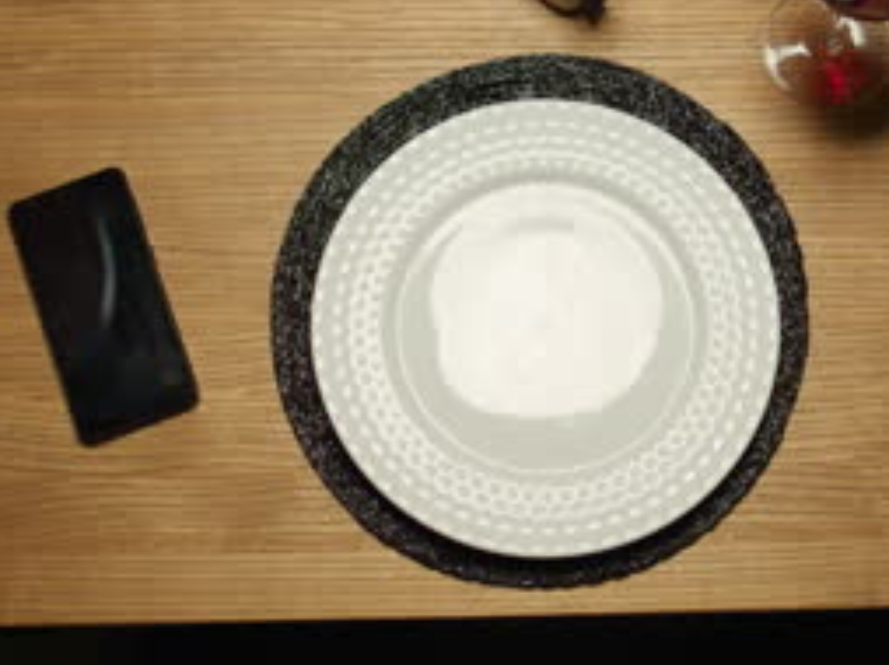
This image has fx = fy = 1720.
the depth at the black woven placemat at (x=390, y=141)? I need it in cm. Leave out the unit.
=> 103.1
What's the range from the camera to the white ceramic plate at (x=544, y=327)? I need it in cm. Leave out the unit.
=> 100.6
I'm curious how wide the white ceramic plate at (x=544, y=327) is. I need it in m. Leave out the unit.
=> 0.269
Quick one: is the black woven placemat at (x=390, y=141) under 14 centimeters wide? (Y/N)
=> N
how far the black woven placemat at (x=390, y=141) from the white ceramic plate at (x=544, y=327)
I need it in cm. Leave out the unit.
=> 14.6
